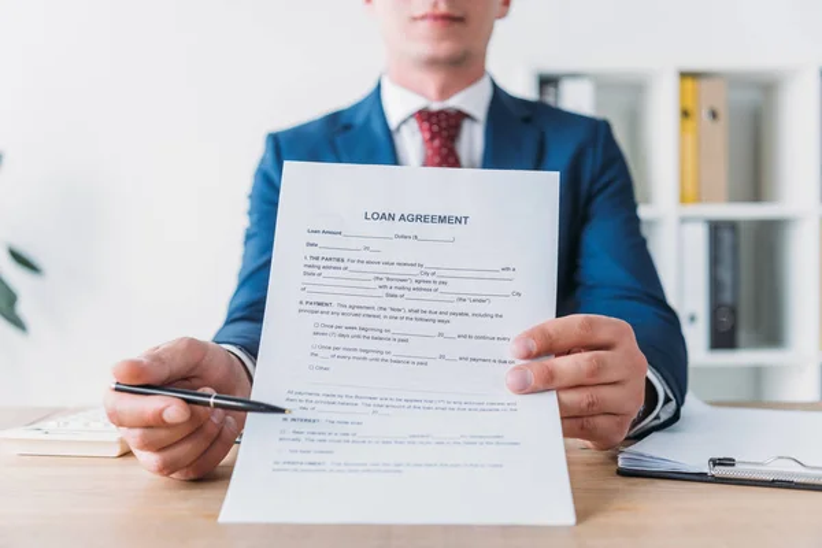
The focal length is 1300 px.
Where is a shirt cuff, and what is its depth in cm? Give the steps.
Pixel: (661, 404)
Opposite edges: (633, 436), (665, 382)
Size in the image = sqrt((665 - 633)^2 + (436 - 382)^2) = 63 px
True size: about 6.8 cm
Depth = focal length * true size / size in the image = 1300 * 6.8 / 63 = 140.3 cm
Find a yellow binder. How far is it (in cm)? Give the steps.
Pixel: (689, 140)
Opposite edges: (688, 76), (689, 203)
Size in the image = sqrt((689 - 688)^2 + (203 - 76)^2) = 127 px
True size: about 26.2 cm
Depth = focal length * true size / size in the image = 1300 * 26.2 / 127 = 268.2 cm
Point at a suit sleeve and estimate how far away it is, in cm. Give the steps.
Pixel: (626, 269)
Opposite edges: (599, 121), (673, 422)
Size in the image = sqrt((673 - 599)^2 + (422 - 121)^2) = 310 px
True size: about 40.7 cm
Depth = focal length * true size / size in the image = 1300 * 40.7 / 310 = 170.7 cm
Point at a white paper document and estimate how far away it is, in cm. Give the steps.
Pixel: (406, 351)
Opposite edges: (378, 521), (430, 167)
Size in the image = sqrt((430 - 378)^2 + (521 - 167)^2) = 358 px
True size: about 33.3 cm
Depth = focal length * true size / size in the image = 1300 * 33.3 / 358 = 120.9 cm
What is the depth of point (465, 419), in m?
1.19
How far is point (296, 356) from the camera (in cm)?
121.4
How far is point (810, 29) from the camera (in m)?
2.96
